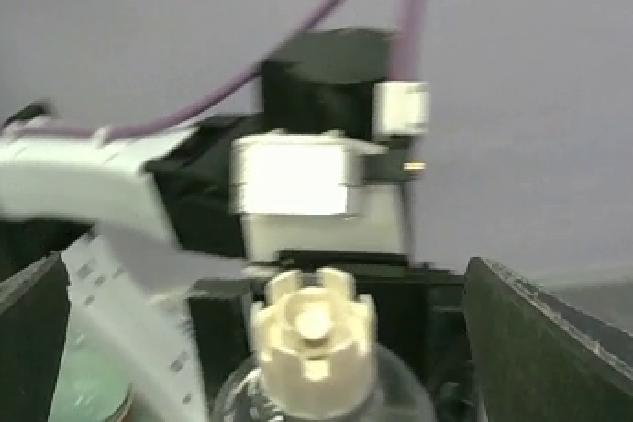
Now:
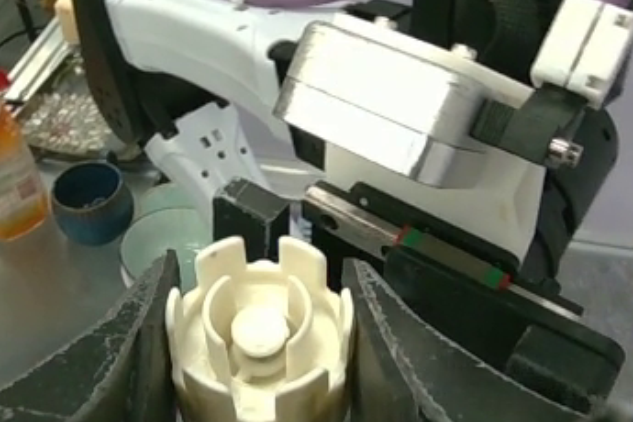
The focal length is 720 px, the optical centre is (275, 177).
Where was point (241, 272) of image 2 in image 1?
moved
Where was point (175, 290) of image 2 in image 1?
moved
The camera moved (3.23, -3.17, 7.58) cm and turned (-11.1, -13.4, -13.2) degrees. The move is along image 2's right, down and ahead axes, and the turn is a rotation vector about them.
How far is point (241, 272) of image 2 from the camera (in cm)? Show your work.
Same point in image 1: it moved, so can't triangulate
Depth ~ 12.7 cm
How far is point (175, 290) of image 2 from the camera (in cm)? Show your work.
Same point in image 1: it moved, so can't triangulate
Depth ~ 12.7 cm
